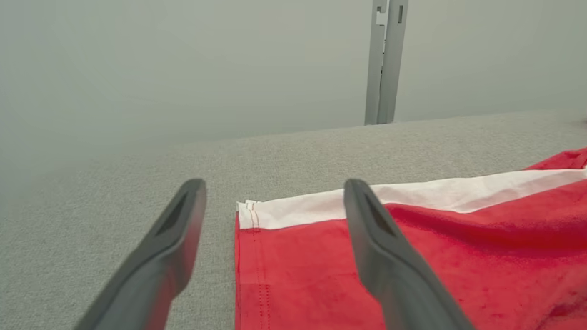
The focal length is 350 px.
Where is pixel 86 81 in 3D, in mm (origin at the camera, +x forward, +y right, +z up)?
(696, -435, 178)

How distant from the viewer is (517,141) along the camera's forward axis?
1.493 ft

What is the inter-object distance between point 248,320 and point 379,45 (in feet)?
2.271

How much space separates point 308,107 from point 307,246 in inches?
22.75

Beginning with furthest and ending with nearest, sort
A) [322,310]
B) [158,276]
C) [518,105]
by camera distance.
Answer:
[518,105] > [322,310] > [158,276]

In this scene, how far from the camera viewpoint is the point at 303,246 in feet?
0.888

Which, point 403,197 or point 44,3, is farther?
point 44,3

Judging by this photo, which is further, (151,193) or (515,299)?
(151,193)

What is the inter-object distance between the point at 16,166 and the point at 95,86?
29.2cm

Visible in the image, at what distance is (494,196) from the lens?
281 mm

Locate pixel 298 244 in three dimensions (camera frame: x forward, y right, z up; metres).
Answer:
(0.274, 0.004, -0.062)

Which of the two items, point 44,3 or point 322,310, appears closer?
point 322,310

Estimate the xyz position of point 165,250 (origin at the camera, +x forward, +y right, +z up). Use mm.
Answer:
(76, -29, -19)

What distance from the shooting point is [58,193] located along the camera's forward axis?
400 mm

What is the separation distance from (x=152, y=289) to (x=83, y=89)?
0.782 meters

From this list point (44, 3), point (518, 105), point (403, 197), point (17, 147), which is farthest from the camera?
point (518, 105)

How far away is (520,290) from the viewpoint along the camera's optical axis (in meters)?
0.233

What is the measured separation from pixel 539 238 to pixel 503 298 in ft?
0.177

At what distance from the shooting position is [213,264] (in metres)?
0.279

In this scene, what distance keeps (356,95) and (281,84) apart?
6.94 inches

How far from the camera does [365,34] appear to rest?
2.490 feet

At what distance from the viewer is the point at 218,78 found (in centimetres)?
74.6

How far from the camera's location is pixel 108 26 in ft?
2.157
